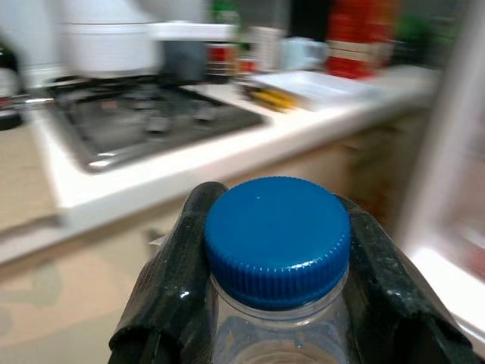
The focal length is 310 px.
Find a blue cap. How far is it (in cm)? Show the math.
Position in the image: (278, 230)
Endpoints: (206, 243), (349, 243)
Size in pixels = 349 - 206 = 143 px
True size ≈ 2.9 cm
Distance = focal length · true size / size in pixels = 310 · 2.9 / 143 = 6.3 cm
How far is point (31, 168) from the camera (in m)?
0.375
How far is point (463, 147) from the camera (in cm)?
32.3
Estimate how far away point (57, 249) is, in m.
0.329
